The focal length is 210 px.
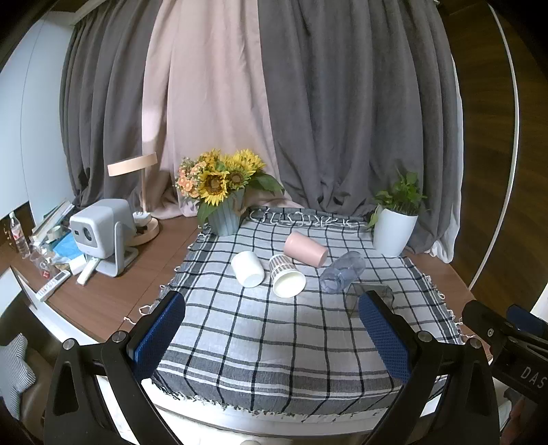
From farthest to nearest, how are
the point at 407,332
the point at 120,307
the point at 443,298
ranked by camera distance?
1. the point at 443,298
2. the point at 120,307
3. the point at 407,332

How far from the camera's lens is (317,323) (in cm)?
38.6

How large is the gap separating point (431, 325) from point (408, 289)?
5.18 inches

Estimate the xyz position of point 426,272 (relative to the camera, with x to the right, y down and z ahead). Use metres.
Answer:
(0.492, 0.128, 0.528)

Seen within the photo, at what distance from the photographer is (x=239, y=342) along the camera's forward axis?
34.0 cm

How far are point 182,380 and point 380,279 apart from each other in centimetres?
51.6

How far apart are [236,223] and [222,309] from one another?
1.106 feet

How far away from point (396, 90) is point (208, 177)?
2.132 ft

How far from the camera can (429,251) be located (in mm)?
613

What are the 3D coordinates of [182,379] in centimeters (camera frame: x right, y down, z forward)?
(-14.8, 24.6, 26.4)

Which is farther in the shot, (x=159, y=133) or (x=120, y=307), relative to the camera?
(x=159, y=133)

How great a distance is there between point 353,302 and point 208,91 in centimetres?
75.5

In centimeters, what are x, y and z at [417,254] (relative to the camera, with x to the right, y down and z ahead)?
(52.0, 8.1, 61.7)

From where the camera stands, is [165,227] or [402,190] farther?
[165,227]

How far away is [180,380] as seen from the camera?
26.3 cm

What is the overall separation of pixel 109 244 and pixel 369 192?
2.757 ft

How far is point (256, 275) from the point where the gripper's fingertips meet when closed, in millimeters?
328

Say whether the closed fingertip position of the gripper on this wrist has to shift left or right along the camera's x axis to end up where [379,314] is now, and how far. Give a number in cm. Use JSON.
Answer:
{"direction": "right", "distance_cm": 5.1}

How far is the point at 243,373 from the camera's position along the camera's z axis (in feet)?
0.936

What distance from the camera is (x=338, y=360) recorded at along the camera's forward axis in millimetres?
305

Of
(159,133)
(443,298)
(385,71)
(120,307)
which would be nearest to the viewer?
(120,307)

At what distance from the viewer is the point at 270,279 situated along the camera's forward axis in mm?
501

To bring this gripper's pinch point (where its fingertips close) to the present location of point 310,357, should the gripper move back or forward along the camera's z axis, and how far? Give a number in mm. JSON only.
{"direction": "forward", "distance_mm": 186}

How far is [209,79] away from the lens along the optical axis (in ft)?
1.783

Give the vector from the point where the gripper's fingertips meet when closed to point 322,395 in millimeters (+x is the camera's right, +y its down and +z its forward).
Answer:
(81, 224, 121)

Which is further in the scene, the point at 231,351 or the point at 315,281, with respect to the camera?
the point at 315,281

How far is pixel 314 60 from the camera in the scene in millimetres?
479
